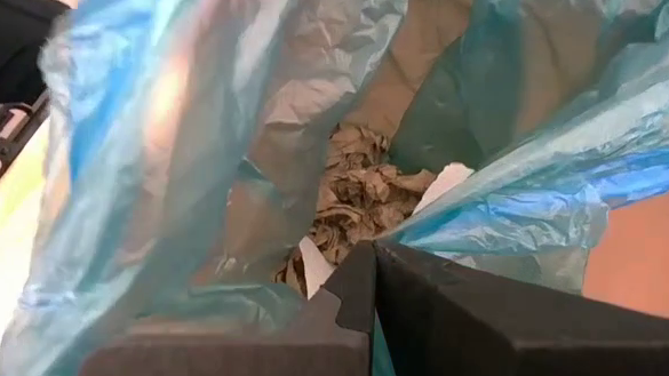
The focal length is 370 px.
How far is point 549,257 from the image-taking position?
10.9 centimetres

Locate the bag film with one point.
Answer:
(471, 222)

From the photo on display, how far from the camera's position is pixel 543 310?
0.146 feet

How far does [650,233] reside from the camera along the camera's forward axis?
0.349 metres

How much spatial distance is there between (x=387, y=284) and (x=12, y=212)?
0.394 meters

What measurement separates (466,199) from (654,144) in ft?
0.194

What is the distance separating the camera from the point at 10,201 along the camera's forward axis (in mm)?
335

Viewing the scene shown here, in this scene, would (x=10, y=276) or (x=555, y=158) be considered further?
(x=10, y=276)

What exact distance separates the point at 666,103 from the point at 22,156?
1.516ft

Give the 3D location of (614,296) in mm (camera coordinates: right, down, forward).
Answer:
(252, 98, 329)

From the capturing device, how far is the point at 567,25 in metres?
0.148

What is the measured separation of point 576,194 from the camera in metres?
0.107

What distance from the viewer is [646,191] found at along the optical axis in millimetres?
108

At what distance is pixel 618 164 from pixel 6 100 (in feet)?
1.664

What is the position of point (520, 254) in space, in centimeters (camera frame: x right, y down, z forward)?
(5.5, 1.9, 10.8)

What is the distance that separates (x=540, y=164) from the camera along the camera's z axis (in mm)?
108

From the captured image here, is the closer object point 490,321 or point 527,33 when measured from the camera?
point 490,321

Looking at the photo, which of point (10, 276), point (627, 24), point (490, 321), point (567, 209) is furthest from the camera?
point (10, 276)
